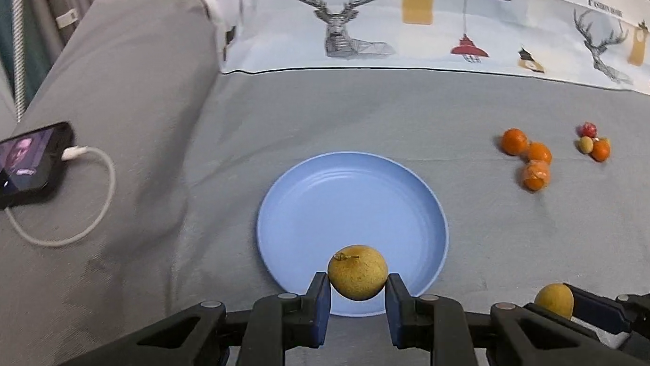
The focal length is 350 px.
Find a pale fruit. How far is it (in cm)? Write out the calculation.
Position in the image: (357, 270)
Endpoints: (338, 252), (378, 292)
Size in pixels = √((378 − 338)² + (292 − 252)²) = 57 px
Physical size ≈ 2.4 cm
Distance = focal length × physical size / size in pixels = 350 × 2.4 / 57 = 14.7 cm
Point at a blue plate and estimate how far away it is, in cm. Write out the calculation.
Position in the image: (334, 202)
Endpoints: (257, 222), (447, 224)
Size in pixels = √((447 − 257)² + (224 − 222)²) = 190 px
Physical size ≈ 20.1 cm
Distance = focal length × physical size / size in pixels = 350 × 20.1 / 190 = 37.0 cm
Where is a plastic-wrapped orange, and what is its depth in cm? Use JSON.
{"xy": [535, 176], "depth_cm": 42.1}
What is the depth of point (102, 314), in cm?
19.4
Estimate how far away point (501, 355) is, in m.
0.082
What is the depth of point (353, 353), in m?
0.306
